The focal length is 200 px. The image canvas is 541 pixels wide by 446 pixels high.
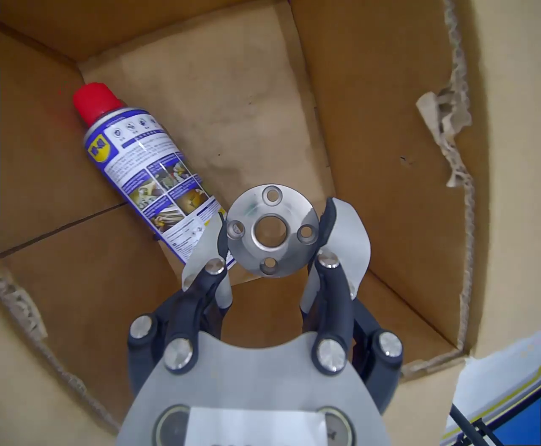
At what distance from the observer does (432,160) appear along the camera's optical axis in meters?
0.10

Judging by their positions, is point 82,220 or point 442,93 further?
point 82,220

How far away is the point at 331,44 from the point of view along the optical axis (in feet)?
0.50

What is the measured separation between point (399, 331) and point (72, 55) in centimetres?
36.1

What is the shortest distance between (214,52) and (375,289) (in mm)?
277

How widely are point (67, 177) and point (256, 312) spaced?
0.665ft

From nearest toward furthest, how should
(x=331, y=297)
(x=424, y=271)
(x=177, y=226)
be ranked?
(x=331, y=297) → (x=424, y=271) → (x=177, y=226)

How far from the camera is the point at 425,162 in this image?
106mm

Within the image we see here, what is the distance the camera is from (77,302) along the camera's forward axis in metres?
0.12

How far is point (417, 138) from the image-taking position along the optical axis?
107mm

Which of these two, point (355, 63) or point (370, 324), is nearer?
point (370, 324)

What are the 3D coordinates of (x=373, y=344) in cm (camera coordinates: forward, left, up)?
(6.5, -3.7, -4.2)

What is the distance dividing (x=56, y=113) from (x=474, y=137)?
0.872ft

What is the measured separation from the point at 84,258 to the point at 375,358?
0.18m

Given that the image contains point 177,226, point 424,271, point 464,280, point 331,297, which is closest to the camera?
point 331,297

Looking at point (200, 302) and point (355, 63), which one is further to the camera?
point (355, 63)

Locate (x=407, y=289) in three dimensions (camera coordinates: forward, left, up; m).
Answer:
(0.159, -0.118, -0.058)

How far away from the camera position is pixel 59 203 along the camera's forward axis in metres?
0.13

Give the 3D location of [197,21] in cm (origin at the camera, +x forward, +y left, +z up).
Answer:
(18.2, 6.4, 19.2)

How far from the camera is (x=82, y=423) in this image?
0.10 m

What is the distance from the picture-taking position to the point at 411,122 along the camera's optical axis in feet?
0.35

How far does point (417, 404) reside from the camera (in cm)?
12.5

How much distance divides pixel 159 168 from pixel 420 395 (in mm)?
250
